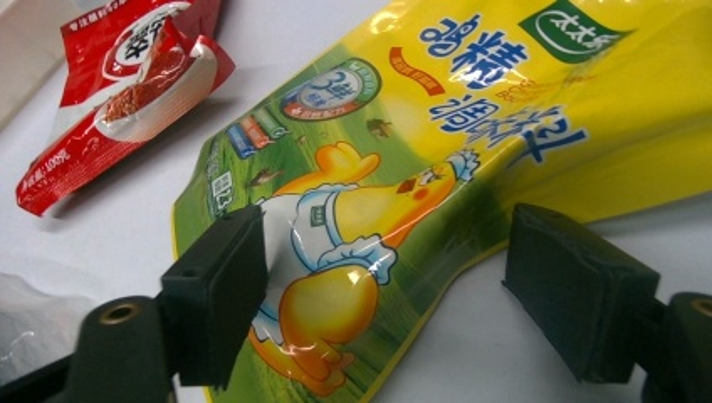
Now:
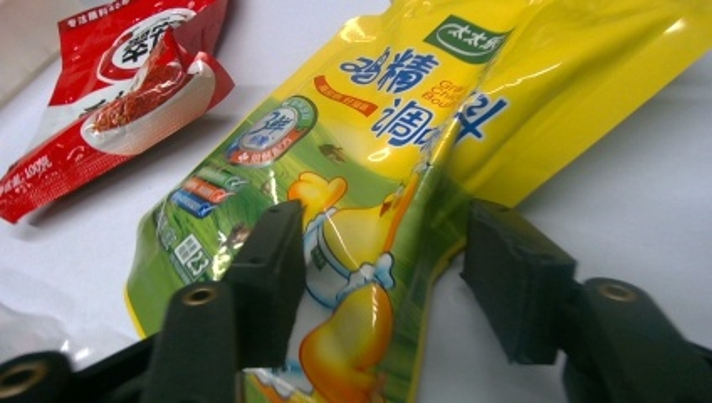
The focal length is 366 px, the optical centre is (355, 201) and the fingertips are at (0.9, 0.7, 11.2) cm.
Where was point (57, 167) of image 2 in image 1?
[75, 158]
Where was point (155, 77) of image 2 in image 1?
[159, 63]
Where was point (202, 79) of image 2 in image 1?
[204, 62]
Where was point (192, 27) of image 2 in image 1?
[189, 16]
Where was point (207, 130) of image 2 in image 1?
[214, 112]
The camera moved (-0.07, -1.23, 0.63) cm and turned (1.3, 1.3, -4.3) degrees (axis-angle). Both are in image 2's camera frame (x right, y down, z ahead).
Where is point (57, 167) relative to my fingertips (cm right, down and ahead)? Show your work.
Match in image 1: (75, 158)
Lens distortion: small
Without the rotation = (75, 158) rotated by (-1.3, -1.3, 4.3) degrees = (66, 144)
Shift in y = 144 - 167 = -23 px
Pixels from centre = 144 - 201 = -57 px
Depth = (focal length × move down - pixels from centre × move ahead) / shift = (366 × (-1.23) - (-57) × 0.63) / (-23) = (-450.18 - (-35.91)) / (-23) = -414.27 / (-23) = 18.0 cm
Right of the camera = (x - centre x) × depth / focal length = (57 - 355) × 18.0 / 366 = -14.7 cm
Down from the camera = (y - centre y) × depth / focal length = (167 - 201) × 18.0 / 366 = -1.7 cm
From the fingertips = (right, down, depth) - fingertips = (-14.7, -1.7, 18.0) - (0.9, 0.7, 11.2) = (-15.6, -2.4, 6.8) cm
Would closing now pinch that exact spot? no
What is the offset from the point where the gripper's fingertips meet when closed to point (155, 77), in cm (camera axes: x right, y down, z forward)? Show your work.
Match in image 1: (159, 63)
Lens distortion: small
Without the rotation = (159, 63) rotated by (-1.3, -1.3, 4.3) degrees = (161, 56)
Shift in y = 56 - 77 = -21 px
Pixels from centre = 56 - 201 = -145 px
Depth = (focal length × move down - pixels from centre × move ahead) / shift = (366 × (-1.23) - (-145) × 0.63) / (-21) = (-450.18 - (-91.35)) / (-21) = -358.83 / (-21) = 17.1 cm
Right of the camera = (x - centre x) × depth / focal length = (155 - 355) × 17.1 / 366 = -9.3 cm
Down from the camera = (y - centre y) × depth / focal length = (77 - 201) × 17.1 / 366 = -5.8 cm
From the fingertips = (right, down, depth) - fingertips = (-9.3, -5.8, 17.1) - (0.9, 0.7, 11.2) = (-10.2, -6.5, 5.9) cm
Would closing now pinch that exact spot? no
